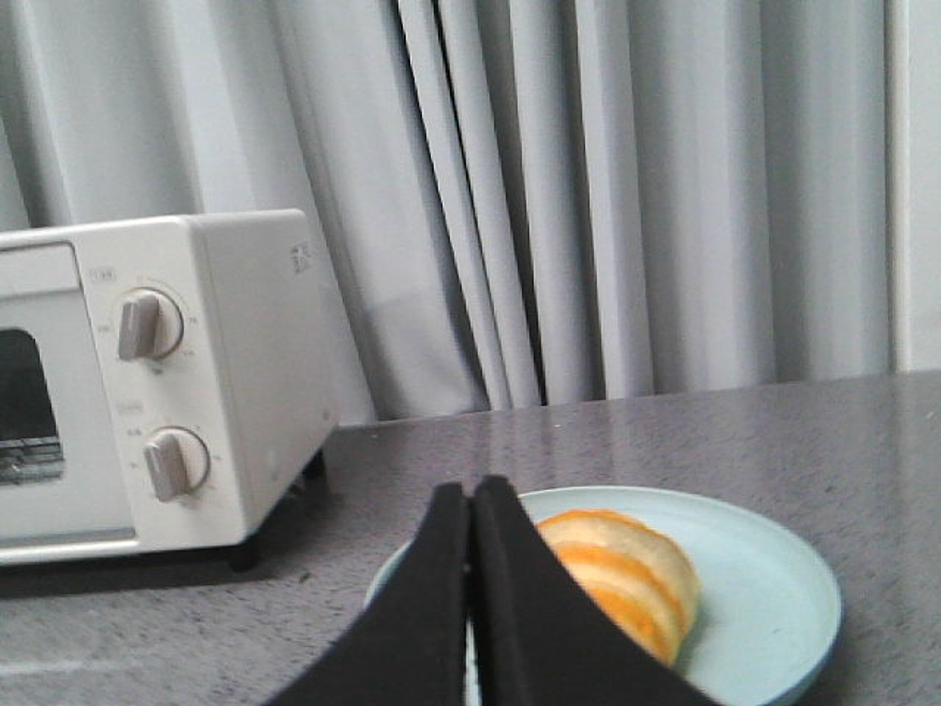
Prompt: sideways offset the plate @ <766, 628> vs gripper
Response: right by 12.5 cm

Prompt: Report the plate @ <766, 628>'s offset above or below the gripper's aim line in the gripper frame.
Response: down by 15.3 cm

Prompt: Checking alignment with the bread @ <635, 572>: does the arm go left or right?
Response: right

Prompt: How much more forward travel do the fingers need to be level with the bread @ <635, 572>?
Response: 14.1 cm

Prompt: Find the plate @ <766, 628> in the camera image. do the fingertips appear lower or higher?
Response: higher

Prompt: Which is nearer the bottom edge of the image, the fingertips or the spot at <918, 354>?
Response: the fingertips

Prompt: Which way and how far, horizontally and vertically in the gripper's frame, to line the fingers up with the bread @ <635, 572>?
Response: right by 6.6 cm; down by 12.1 cm

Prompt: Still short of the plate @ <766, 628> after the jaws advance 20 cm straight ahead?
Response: nope

